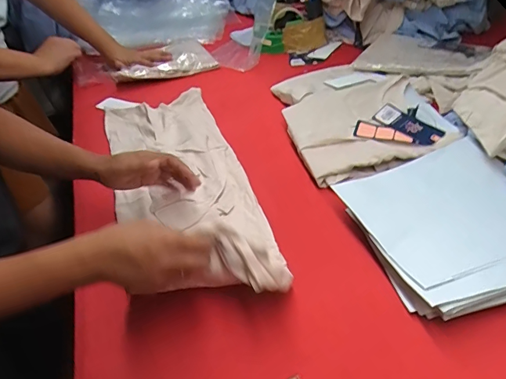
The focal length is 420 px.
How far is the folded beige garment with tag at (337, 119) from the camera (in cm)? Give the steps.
Opposite edges: (310, 175), (454, 127)
True span ≈ 28.7 cm
Span in the image = √((454 - 310)² + (175 - 127)²) = 152 px
Distance = focal length · true span / span in the image = 420 · 28.7 / 152 = 79.3 cm
